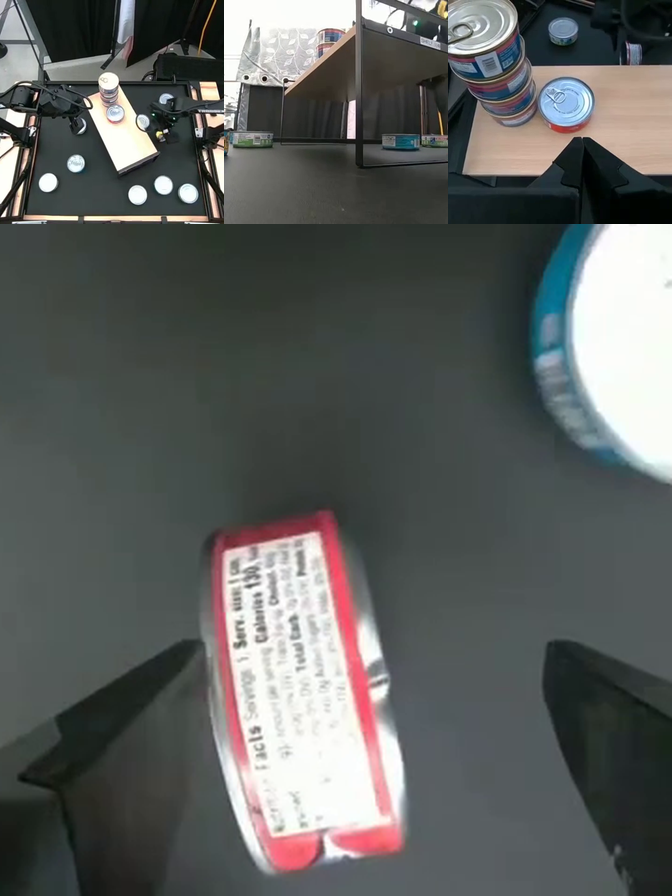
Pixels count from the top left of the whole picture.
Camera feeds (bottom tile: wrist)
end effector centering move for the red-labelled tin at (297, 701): left by 1.4 cm, down by 0.5 cm
